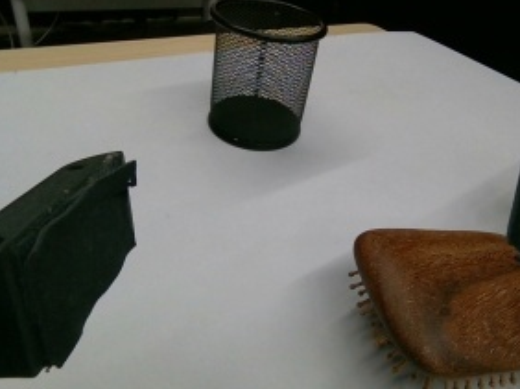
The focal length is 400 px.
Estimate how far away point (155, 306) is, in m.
0.208
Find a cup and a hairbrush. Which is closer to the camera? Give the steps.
Cup: pixel (260, 89), depth: about 30.0 cm
Hairbrush: pixel (478, 329), depth: about 18.2 cm
Compare the depths: 18.2 < 30.0
Closer: hairbrush
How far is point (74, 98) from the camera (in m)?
0.345
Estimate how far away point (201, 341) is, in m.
0.198
